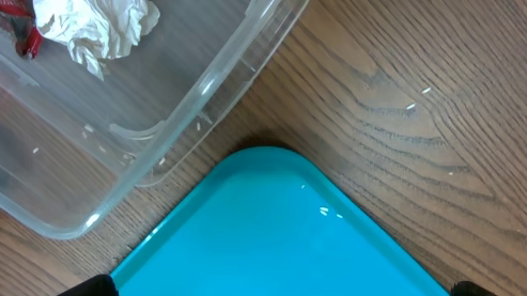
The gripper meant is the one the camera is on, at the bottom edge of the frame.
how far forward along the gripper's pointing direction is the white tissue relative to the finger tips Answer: ~135 mm
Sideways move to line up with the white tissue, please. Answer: left 102 mm
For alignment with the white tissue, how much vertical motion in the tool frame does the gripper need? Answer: up 67 mm
